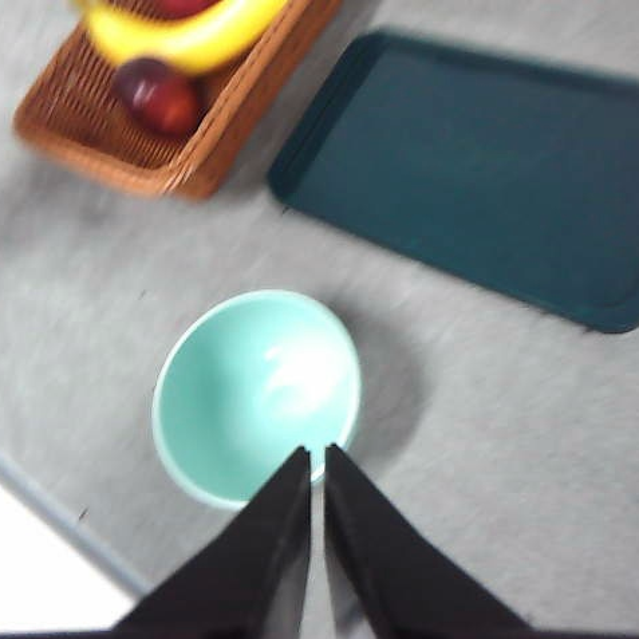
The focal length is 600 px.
Q: Compared with the left side of the image, does the right side show less or more of the dark green tray at pixel (552, 186)?
A) less B) more
A: B)
Q: Reading the photo left to right like a line of English text, do you come to the dark green tray at pixel (552, 186) before or after the photo's centre?
A) after B) before
A: A)
